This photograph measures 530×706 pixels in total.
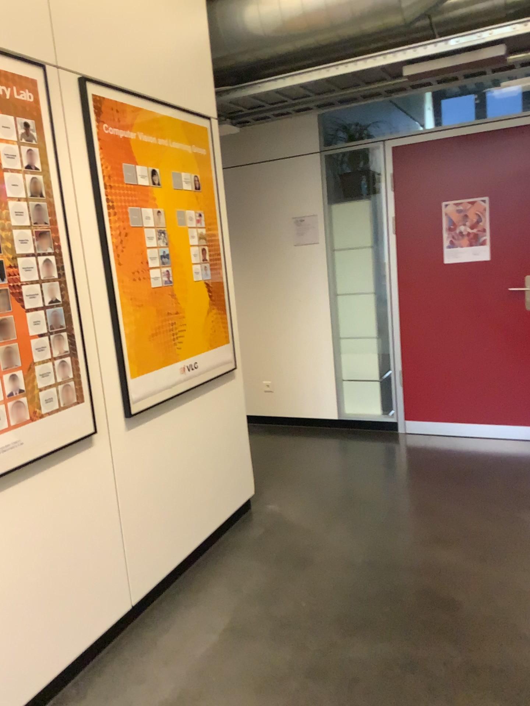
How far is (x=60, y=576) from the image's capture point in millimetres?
2031

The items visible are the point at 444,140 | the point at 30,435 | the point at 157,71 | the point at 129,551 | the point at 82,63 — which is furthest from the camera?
the point at 444,140

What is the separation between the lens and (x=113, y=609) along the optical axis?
2.28m

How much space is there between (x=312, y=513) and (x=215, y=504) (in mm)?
585

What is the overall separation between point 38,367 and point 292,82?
7.17 ft

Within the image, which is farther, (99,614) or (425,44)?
(425,44)

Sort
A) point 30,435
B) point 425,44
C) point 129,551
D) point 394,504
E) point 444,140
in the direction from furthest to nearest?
1. point 444,140
2. point 394,504
3. point 425,44
4. point 129,551
5. point 30,435

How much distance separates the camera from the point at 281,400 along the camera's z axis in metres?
4.88

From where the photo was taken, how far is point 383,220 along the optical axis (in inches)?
170

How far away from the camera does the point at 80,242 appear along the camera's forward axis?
2107 millimetres

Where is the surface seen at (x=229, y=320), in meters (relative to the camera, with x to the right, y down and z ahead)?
(-0.19, -0.14, 3.13)

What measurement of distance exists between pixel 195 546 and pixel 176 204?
1635 millimetres

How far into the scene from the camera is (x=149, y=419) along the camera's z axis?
8.16 feet

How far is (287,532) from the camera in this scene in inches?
120

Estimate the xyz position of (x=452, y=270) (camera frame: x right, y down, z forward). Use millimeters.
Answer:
(1328, -527, 4105)

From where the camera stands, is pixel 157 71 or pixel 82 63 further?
pixel 157 71

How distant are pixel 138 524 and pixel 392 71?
2518 millimetres

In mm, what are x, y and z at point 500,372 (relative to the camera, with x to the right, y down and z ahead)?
(1650, 190, 4086)

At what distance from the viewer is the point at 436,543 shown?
9.18 feet

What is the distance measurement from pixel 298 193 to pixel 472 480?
2420 mm

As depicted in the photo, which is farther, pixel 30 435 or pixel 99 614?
pixel 99 614

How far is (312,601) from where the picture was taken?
2.44m

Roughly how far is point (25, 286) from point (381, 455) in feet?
9.34
